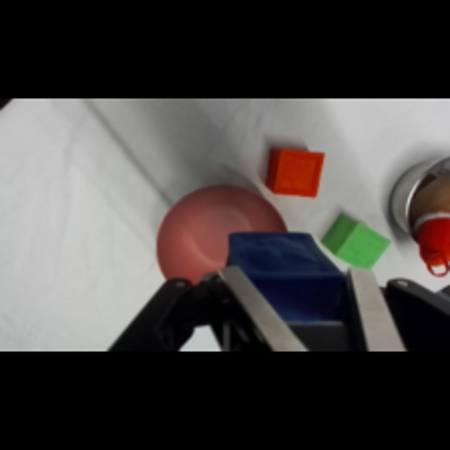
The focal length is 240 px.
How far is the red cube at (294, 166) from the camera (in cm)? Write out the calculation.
Actual span ≈ 5.2 cm
Edges: (292, 193), (296, 149)
Span in the image = √((296 − 292)² + (193 − 149)²) = 44 px
Depth = focal length × actual span ÷ span in the image = 240 × 5.2 ÷ 44 = 28.4 cm
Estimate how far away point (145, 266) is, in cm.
37.6
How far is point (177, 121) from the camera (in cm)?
32.0
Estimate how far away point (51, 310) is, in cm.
39.1
